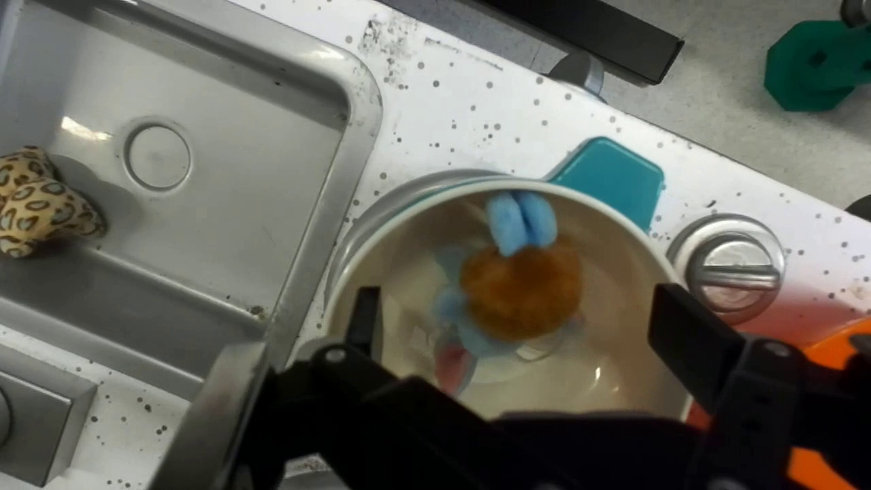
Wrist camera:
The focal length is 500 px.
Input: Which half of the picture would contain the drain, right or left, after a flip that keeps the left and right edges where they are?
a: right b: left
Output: b
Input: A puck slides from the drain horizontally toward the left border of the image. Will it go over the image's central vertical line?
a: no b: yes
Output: a
